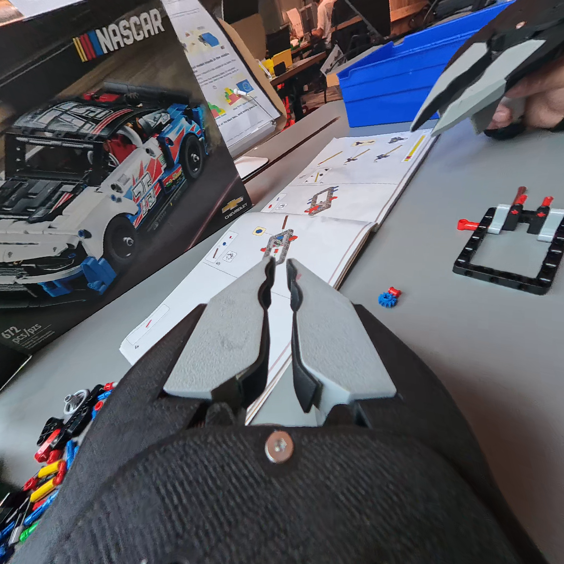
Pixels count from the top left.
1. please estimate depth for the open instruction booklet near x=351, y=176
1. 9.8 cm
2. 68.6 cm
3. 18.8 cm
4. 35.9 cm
4.
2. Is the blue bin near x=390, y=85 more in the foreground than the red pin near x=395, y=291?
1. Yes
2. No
2.
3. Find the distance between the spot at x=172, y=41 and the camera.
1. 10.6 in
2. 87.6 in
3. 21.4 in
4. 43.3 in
1.
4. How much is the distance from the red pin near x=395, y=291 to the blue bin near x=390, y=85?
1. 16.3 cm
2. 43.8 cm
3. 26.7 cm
2.
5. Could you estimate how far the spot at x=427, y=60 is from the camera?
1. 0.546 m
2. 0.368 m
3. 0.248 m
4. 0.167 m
2.
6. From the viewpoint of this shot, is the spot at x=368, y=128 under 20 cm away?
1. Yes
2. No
2.
